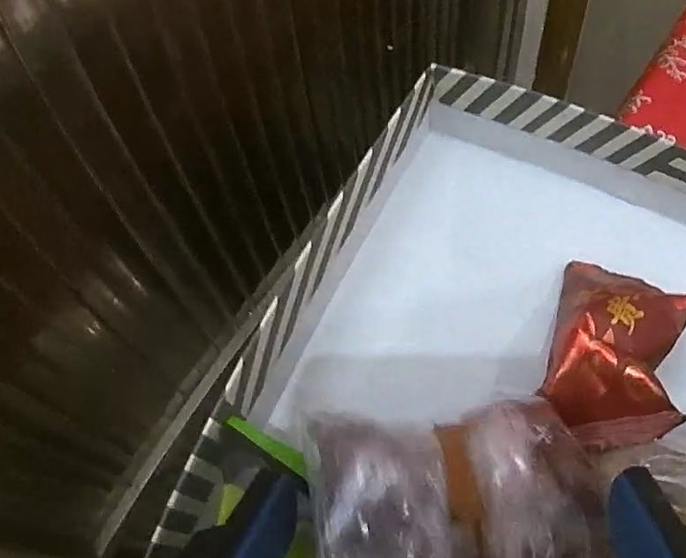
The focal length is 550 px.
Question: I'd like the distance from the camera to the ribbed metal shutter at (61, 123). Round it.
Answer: Somewhere near 21 cm.

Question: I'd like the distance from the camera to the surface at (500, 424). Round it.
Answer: Somewhere near 11 cm.

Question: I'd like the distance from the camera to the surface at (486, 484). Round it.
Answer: Somewhere near 10 cm.

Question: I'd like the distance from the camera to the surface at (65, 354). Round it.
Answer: Somewhere near 27 cm.

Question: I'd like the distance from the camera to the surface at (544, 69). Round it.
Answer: Somewhere near 64 cm.

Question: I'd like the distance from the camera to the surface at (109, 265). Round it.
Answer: Somewhere near 28 cm.

